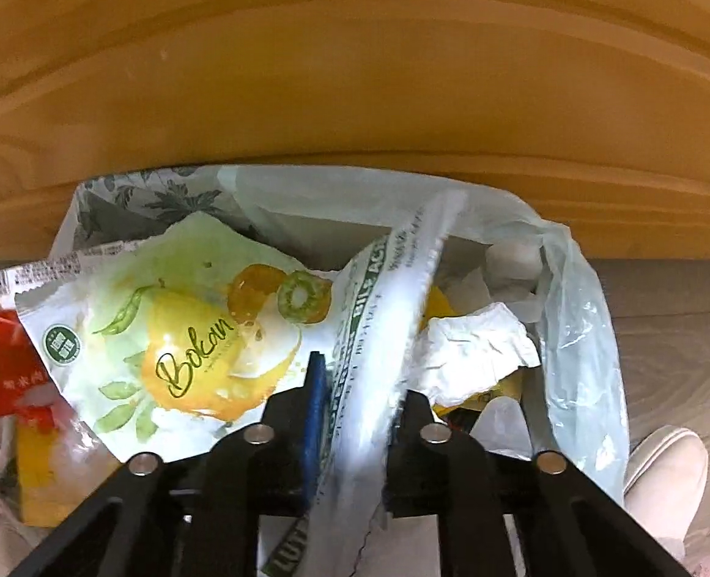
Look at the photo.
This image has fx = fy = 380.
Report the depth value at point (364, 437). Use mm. 86 millimetres.
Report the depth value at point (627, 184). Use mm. 171 millimetres.
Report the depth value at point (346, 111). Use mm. 140 millimetres.
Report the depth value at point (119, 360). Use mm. 113 millimetres.
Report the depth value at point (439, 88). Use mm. 126 millimetres.
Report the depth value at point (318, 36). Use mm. 104 millimetres.
